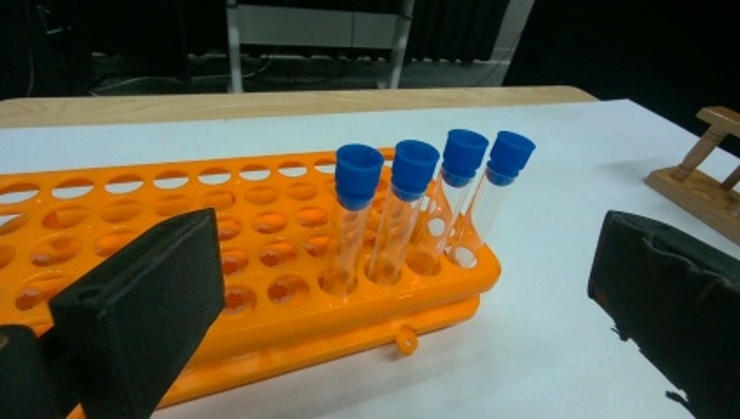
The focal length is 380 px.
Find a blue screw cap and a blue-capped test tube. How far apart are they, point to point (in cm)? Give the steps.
Blue screw cap: pixel (512, 149), depth ≈ 15.3 cm
Blue-capped test tube: pixel (417, 156), depth ≈ 13.9 cm
Offset in the image plane ≈ 4.0 cm
Depth offset = 15.3 - 13.9 = 1.4 cm
Distance = sqrt(offset in the image plane^2 + depth offset^2) = sqrt(4.0^2 + 1.4^2) = 4.2 cm
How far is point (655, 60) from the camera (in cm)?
101.3
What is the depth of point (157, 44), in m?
1.450
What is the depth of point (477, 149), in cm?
14.4
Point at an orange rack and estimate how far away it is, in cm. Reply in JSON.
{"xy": [75, 213], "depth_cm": 18.2}
